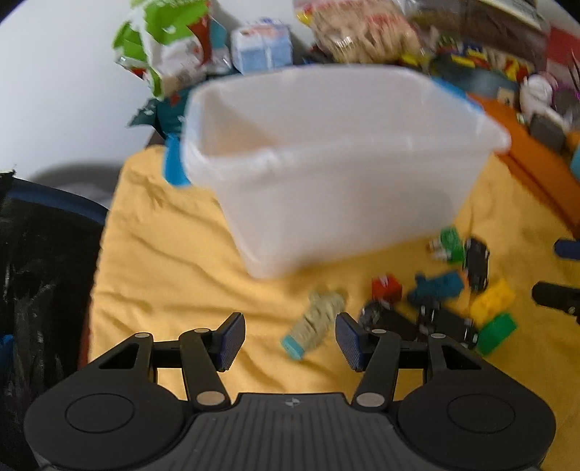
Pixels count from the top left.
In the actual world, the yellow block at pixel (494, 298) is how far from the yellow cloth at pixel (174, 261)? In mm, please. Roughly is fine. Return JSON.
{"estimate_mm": 322}
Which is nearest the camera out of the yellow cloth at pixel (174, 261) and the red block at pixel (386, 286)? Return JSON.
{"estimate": "red block"}
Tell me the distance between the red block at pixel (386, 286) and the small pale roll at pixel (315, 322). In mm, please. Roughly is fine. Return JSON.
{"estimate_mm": 69}
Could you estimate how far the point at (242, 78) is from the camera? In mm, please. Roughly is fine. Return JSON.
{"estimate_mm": 239}
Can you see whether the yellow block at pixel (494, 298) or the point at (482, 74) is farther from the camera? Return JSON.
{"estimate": "point at (482, 74)"}
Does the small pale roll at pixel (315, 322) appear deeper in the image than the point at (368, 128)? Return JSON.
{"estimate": false}
